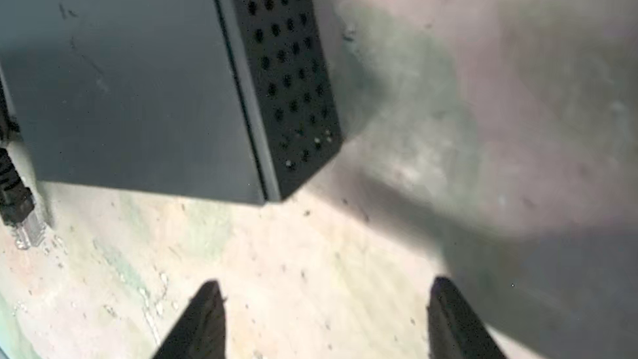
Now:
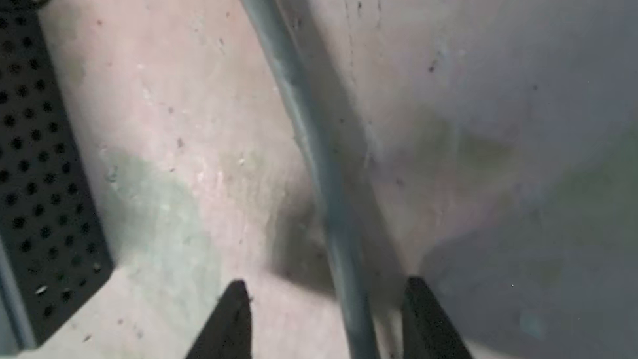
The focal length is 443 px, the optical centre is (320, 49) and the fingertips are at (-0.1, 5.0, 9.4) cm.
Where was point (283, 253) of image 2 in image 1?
[585, 138]
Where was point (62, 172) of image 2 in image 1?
[300, 21]
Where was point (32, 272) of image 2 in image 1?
[277, 120]
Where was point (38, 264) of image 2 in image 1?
[282, 114]
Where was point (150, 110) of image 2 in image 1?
out of view
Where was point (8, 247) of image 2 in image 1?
[256, 88]
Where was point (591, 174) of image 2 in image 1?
out of view
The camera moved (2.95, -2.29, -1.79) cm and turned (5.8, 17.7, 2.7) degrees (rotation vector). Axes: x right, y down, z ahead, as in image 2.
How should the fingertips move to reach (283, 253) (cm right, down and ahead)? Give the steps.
Match in image 1: (585, 138)
Lens distortion: small
Corrected for the turn = (585, 138) rotated by (-5.8, -17.7, -2.7) degrees = (432, 164)
Disparity in x = 432 - 283 = 149 px
Pixels from centre = 432 - 320 = 112 px
Depth = (focal length · move right - pixels from centre · move ahead) / disparity = (443 · 2.95 - 112 · (-1.79)) / 149 = (1306.85 - (-200.48)) / 149 = 1507.33 / 149 = 10.1 cm
Right of the camera ≈ -0.8 cm
Down from the camera ≈ 4.4 cm
From the fingertips = (right, down, depth) - fingertips = (-0.8, 4.4, 10.1) - (-0.1, 5.0, 9.4) = (-0.7, -0.6, 0.7) cm
Between the fingers? maybe
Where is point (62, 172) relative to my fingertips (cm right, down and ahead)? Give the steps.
Match in image 1: (300, 21)
Lens distortion: small, but non-square pixels can throw off triangulation
Estimated depth ≈ 10.6 cm
Right of the camera = (x - centre x) · depth / focal length = (62 - 320) · 10.6 / 443 = -6.2 cm
Down from the camera = (y - centre y) · depth / focal length = (172 - 49) · 10.6 / 443 = 2.9 cm
From the fingertips = (right, down, depth) - fingertips = (-6.2, 2.9, 10.6) - (-0.1, 5.0, 9.4) = (-6.1, -2.1, 1.2) cm
Between the fingers? no
